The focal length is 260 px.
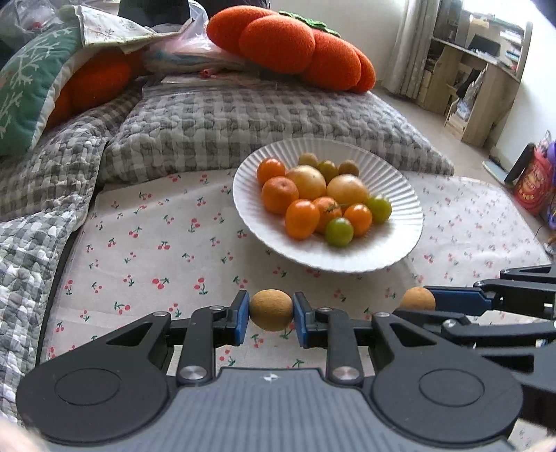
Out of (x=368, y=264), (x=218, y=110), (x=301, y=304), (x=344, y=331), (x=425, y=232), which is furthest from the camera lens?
(x=218, y=110)

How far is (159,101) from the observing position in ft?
1.171

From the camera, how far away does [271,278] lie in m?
0.243

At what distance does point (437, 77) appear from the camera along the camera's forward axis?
5.098 feet

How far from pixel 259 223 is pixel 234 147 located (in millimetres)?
145

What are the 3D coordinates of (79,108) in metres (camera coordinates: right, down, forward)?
(-0.369, -0.250, 0.352)

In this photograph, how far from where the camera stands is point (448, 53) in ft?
4.474

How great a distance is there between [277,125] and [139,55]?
381 millimetres

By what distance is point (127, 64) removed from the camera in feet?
1.252

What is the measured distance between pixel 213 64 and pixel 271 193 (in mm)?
384

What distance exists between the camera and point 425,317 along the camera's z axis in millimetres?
120

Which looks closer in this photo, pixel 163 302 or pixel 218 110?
pixel 163 302

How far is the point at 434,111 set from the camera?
1.802m

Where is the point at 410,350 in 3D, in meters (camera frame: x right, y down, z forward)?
(0.042, 0.033, 0.063)

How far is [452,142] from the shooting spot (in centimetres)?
139.4

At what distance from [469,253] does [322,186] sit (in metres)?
0.235

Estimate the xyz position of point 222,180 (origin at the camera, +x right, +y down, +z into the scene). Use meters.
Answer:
(-0.061, -0.072, 0.322)

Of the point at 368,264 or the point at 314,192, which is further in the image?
the point at 314,192

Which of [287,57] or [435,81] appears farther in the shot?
[435,81]

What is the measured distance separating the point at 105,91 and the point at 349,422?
0.571 meters

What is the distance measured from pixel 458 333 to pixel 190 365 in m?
0.112

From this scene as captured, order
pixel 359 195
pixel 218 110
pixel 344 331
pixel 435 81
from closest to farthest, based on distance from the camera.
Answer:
pixel 344 331 < pixel 359 195 < pixel 218 110 < pixel 435 81

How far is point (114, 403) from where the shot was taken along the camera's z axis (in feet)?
0.140
